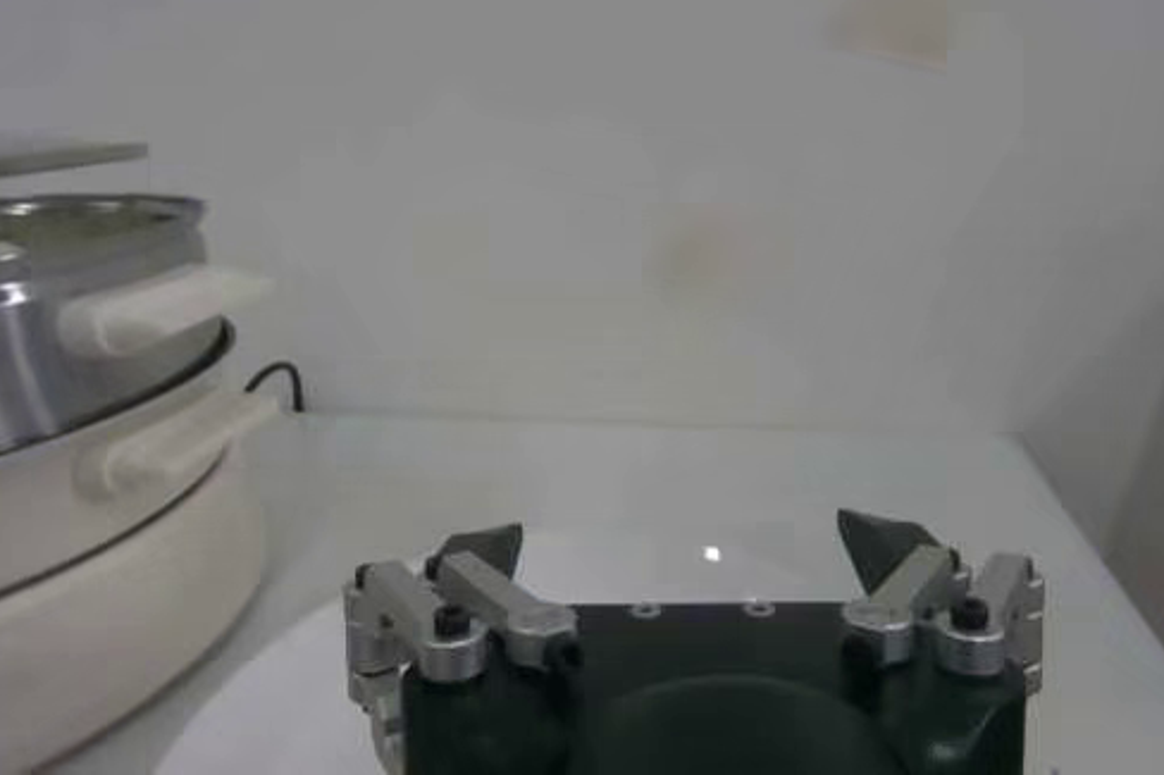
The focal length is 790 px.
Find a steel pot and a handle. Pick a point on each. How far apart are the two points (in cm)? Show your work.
Steel pot: pixel (56, 301), depth ≈ 30.5 cm
Handle: pixel (125, 318), depth ≈ 30.8 cm
Offset in the image plane ≈ 2.6 cm
Depth offset = 30.8 - 30.5 = 0.3 cm
Straight-line distance = sqrt(offset in the image plane^2 + depth offset^2) = sqrt(2.6^2 + 0.3^2) = 2.6 cm
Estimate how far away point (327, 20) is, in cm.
58.3
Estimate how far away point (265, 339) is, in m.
0.682
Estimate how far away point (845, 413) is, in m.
0.641
